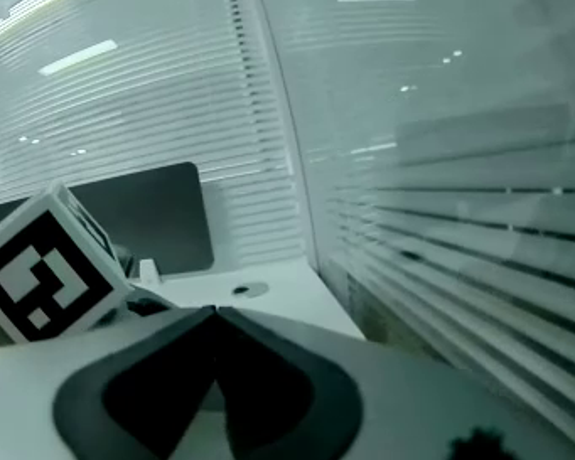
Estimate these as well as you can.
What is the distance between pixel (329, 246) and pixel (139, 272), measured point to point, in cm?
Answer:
43.8 cm.
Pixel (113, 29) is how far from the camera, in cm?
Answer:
41.4 cm.
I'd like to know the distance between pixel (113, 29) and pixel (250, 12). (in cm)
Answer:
36.5 cm.
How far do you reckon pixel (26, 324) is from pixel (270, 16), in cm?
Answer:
70.5 cm.
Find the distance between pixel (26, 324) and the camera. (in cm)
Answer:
7.6 cm.
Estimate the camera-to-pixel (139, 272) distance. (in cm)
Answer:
52.9 cm.
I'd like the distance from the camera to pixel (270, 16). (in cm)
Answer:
48.9 cm.
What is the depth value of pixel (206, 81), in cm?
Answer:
50.2 cm.
